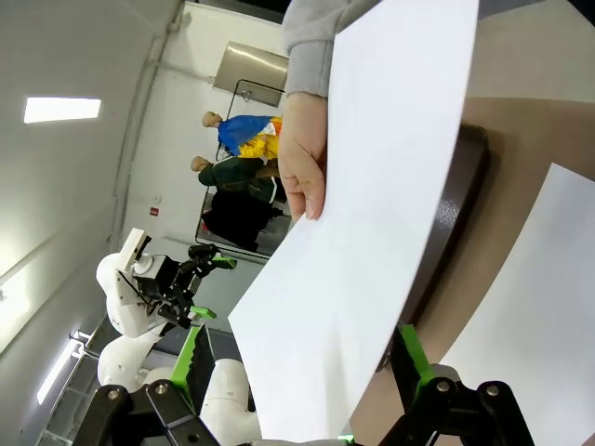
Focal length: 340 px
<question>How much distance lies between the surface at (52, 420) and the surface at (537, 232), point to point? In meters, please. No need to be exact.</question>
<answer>3.7</answer>
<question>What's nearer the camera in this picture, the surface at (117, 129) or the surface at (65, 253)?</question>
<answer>surface at (65, 253)</answer>
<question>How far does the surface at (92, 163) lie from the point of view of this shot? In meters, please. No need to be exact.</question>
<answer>2.9</answer>
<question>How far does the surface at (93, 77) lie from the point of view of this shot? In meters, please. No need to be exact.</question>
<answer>2.3</answer>
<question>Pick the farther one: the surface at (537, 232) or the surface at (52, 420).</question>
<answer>surface at (52, 420)</answer>
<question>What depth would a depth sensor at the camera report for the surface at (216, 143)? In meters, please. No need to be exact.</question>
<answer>3.9</answer>
